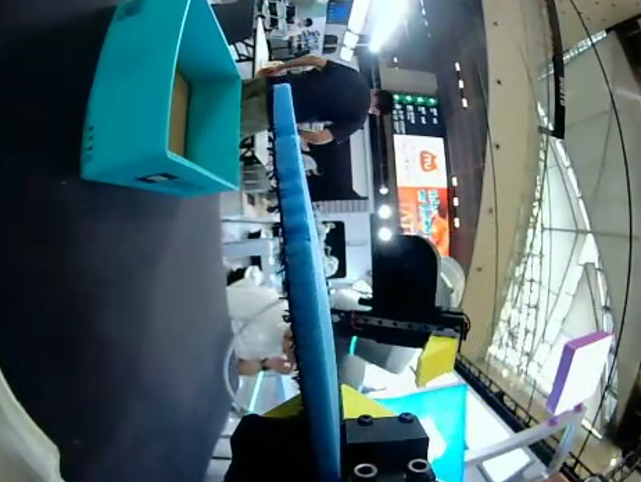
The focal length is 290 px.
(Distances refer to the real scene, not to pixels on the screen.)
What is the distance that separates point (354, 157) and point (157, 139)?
22.418 ft

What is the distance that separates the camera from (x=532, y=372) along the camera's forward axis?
3905 mm

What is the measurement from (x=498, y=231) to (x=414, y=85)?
162.61 inches

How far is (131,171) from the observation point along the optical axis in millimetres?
313

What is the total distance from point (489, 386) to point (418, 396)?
432.3 cm

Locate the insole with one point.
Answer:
(305, 336)

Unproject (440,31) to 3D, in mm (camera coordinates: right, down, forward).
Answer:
(2902, -5452, 5607)

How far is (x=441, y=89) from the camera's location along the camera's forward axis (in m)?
6.256

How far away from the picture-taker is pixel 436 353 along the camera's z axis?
17.0cm

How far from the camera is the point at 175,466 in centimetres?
38.6

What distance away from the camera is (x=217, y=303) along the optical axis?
841 mm

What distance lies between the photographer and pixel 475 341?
5481 mm

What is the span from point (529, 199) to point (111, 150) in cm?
582.5

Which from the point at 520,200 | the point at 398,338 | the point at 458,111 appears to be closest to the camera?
the point at 398,338

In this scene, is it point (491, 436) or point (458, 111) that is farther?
point (458, 111)

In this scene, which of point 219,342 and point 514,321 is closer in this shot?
point 219,342

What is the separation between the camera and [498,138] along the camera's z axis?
4816mm

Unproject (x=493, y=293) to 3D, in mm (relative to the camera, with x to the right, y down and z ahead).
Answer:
(3519, 1001, 5179)
